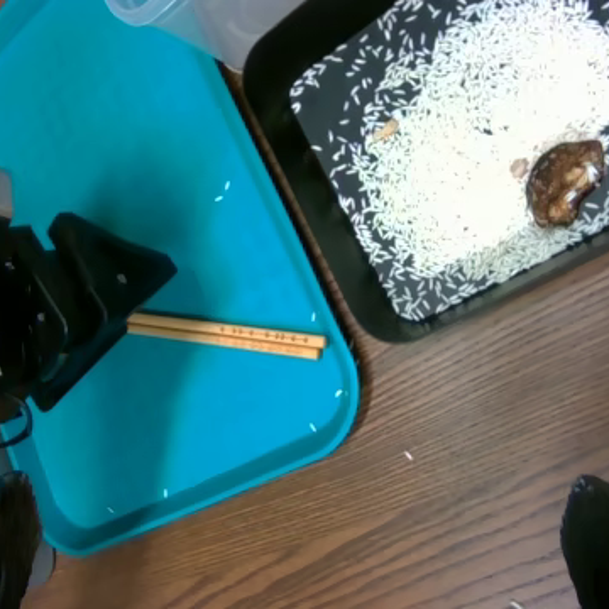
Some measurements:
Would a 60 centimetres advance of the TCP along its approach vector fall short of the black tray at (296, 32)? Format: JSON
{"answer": false}
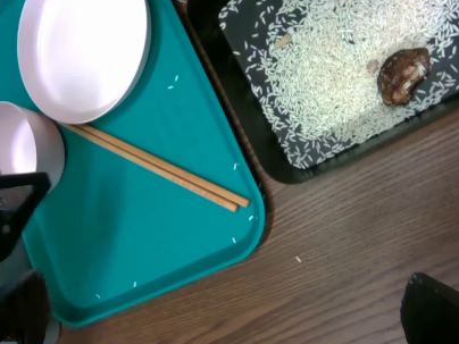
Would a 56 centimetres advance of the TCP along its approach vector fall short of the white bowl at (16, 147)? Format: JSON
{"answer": false}
